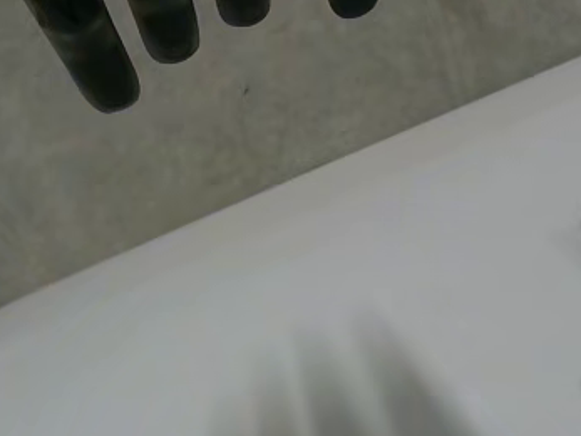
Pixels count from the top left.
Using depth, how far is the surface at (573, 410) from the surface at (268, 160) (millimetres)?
535 millimetres
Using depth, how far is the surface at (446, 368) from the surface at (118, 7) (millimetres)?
526 millimetres
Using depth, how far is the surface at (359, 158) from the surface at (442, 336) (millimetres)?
414 millimetres
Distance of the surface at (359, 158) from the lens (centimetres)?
67.7 centimetres
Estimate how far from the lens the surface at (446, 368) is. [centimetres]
25.4 centimetres
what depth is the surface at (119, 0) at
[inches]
25.8 inches
